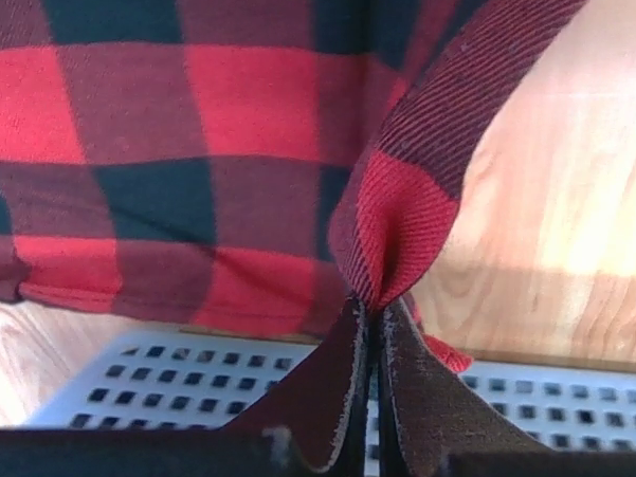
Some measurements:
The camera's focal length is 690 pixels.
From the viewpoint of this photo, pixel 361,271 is 13.6 cm away.
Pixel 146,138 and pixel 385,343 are 14.8 cm apart.
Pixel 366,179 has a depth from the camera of 13.1 cm.
